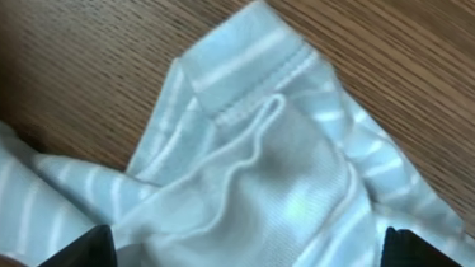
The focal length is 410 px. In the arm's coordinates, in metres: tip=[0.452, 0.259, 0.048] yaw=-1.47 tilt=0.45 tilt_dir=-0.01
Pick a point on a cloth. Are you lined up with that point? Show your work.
Cloth: at (255, 200)
Where the gripper would land: (252, 204)
Gap right in the picture ≈ 0.001 m
Gap up in the picture ≈ 0.001 m
Picture right, in the arm's axes = (cos(yaw), sin(yaw)) = (cos(-1.47), sin(-1.47)) = (0.101, -0.995)
Picture up, in the arm's axes = (-sin(yaw), cos(yaw)) = (0.995, 0.101)
Move = gap right × picture right + gap up × picture up = 0.001 × (0.101, -0.995) + 0.001 × (0.995, 0.101) = (0.001, -0.001) m
Goal = tip + move = (0.452, 0.259) + (0.001, -0.001) = (0.453, 0.258) m
Distance to move = √(0.001² + (-0.001)²) = 0.001 m
Lined up (within 0.02 m)? 0.001 < 0.02, so yes
